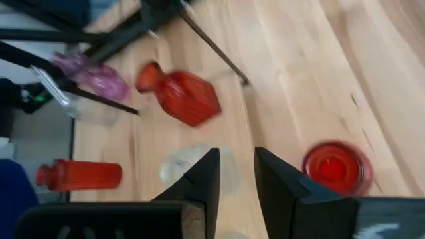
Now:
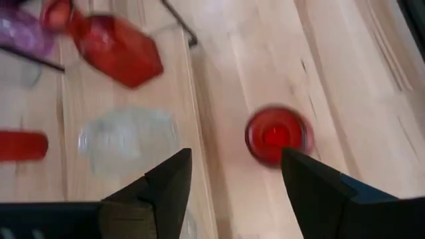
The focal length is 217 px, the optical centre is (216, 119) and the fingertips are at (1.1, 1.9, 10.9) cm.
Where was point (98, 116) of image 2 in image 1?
[166, 151]
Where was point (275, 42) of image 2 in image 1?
[323, 80]
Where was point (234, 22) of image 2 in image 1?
[282, 63]
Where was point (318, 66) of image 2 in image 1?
[370, 101]
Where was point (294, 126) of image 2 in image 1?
[350, 160]
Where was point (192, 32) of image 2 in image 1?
[243, 75]
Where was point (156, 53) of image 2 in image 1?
[214, 96]
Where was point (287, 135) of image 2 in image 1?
[343, 169]
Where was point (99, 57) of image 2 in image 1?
[172, 105]
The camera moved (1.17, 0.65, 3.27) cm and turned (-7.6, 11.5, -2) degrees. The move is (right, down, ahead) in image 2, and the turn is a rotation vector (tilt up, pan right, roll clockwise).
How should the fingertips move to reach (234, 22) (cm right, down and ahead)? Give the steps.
In image 1: (282, 63)
Lens distortion: small
Without the rotation = (282, 63) rotated by (7.6, -11.5, 2) degrees = (241, 36)
Disparity in y = 36 - 22 = 14 px
Pixels from centre = 36 - 119 = -83 px
Depth = (focal length * move down - pixels from centre * move ahead) / disparity = (217 * 0.65 - (-83) * 3.27) / 14 = (141.05 - (-271.41)) / 14 = 412.46 / 14 = 29.5 cm
Right of the camera ≈ 2.5 cm
Down from the camera ≈ -13.3 cm
Offset = (right, down, depth) - fingertips = (2.5, -13.3, 29.5) - (1.1, 1.9, 10.9) = (1.4, -15.2, 18.6) cm
Between the fingers? no
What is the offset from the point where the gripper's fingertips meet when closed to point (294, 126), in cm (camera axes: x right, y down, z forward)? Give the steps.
In image 1: (350, 160)
Lens distortion: small
Without the rotation = (350, 160) rotated by (7.6, -11.5, 2) degrees = (293, 132)
Disparity in y = 132 - 126 = 6 px, too small to triangulate
Estimated depth ≈ 15.3 cm
Right of the camera = (x - centre x) * depth / focal length = (294 - 216) * 15.3 / 217 = 5.5 cm
Down from the camera = (y - centre y) * depth / focal length = (126 - 119) * 15.3 / 217 = 0.5 cm
Offset = (right, down, depth) - fingertips = (5.5, 0.5, 15.3) - (1.1, 1.9, 10.9) = (4.4, -1.4, 4.4) cm
Between the fingers? no
